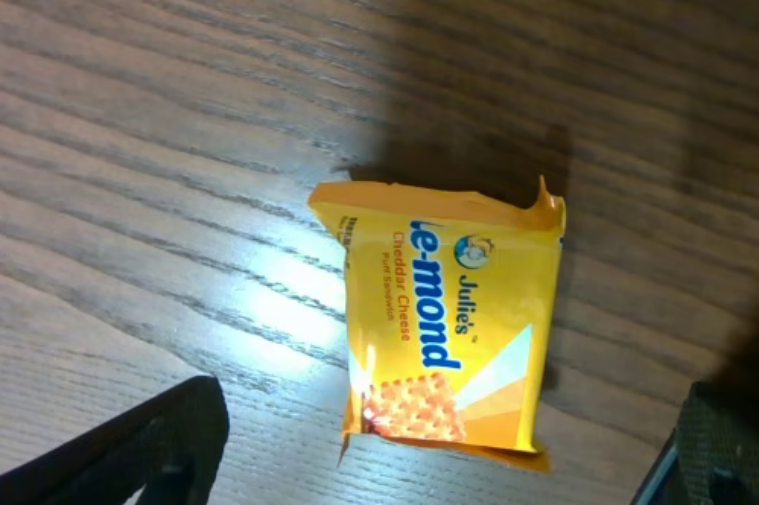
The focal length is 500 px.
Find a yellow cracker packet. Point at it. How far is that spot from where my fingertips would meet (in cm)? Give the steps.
Where the fingertips would meet: at (442, 407), depth ≈ 9.5 cm
Yellow cracker packet: at (452, 253), depth ≈ 10.9 cm
Forward = object depth - fingertip depth = 10.9 - 9.5 = 1.4 cm
Right of the fingertips ≈ 0.2 cm
Down from the fingertips ≈ -2.9 cm
Total distance = √(forward² + right² + down²) = √(1.4² + 0.2² + (-2.9)²) = 3.2 cm
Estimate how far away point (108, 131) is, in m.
0.131
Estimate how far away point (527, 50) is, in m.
0.120
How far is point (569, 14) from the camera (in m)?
0.117
